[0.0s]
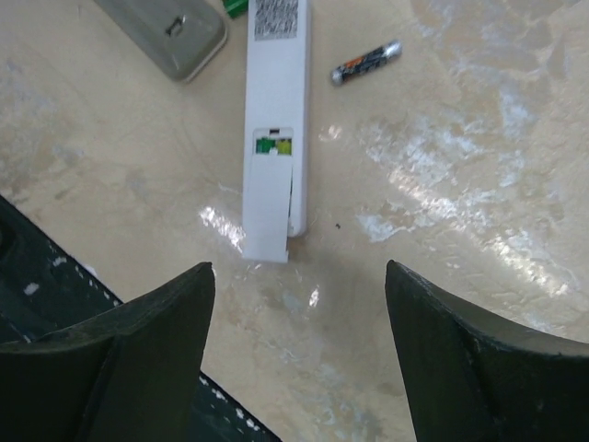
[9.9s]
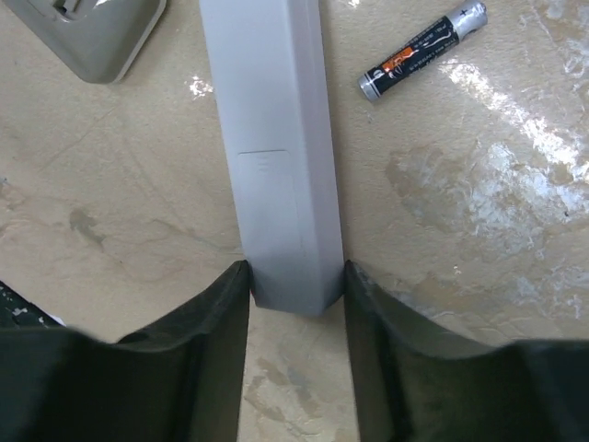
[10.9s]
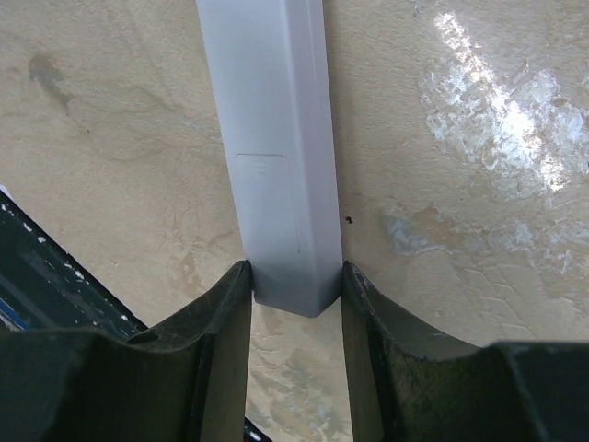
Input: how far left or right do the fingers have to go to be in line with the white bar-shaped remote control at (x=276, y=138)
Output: left by 7 mm
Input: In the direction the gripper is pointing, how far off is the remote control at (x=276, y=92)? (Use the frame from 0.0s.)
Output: 109 mm
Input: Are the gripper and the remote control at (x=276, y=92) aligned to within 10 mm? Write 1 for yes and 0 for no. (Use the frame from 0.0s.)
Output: 0
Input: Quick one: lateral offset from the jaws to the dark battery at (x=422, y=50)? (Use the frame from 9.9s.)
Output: right by 40 mm
